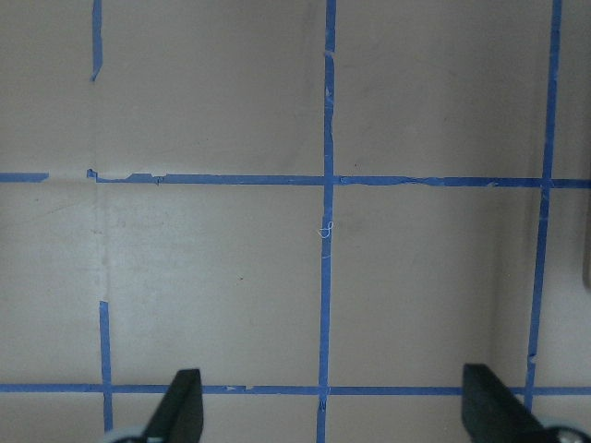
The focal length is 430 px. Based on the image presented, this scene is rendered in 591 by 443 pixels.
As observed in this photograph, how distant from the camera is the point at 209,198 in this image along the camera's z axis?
46.1 centimetres

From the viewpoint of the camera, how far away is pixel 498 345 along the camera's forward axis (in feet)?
1.59

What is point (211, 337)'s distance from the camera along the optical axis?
0.48 metres

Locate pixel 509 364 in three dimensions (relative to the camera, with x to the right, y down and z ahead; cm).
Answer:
(23.8, 16.6, 48.7)

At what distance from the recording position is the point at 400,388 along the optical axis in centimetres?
48.8

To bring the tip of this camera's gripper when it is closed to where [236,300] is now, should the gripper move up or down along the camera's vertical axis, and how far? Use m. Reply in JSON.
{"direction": "down", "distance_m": 0.031}

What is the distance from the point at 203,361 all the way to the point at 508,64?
0.46 m

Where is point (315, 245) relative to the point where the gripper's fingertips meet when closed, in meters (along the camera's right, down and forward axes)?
(0.005, -0.030, 0.309)

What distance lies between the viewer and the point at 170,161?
457 millimetres

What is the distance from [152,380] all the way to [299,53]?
0.40 meters

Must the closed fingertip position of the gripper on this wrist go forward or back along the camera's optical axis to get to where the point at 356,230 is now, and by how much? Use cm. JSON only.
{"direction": "forward", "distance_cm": 30.8}

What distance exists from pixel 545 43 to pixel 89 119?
0.49 m

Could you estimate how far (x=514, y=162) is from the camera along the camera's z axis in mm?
462

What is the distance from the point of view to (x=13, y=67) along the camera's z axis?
444 mm

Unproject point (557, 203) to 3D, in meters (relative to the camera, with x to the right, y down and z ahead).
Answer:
(0.282, -0.017, 0.468)

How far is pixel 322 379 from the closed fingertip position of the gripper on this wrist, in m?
0.35

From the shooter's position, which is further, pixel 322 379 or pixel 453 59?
pixel 322 379

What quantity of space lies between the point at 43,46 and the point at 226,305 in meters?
0.33

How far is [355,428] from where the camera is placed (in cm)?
49.2

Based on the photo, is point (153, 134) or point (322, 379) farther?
point (322, 379)

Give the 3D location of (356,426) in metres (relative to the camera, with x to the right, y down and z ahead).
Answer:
(0.065, 0.240, 0.492)

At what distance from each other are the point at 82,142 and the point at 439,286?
16.44 inches

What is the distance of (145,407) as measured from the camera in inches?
19.13

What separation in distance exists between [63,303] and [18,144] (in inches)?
7.01
